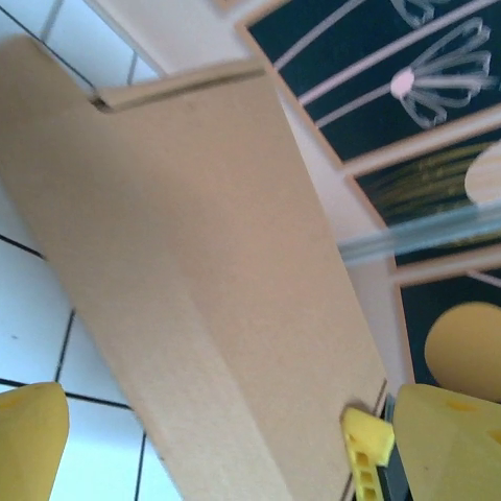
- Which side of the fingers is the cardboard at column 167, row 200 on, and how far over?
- 2.9 cm to the left
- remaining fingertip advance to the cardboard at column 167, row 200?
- About 11.7 cm
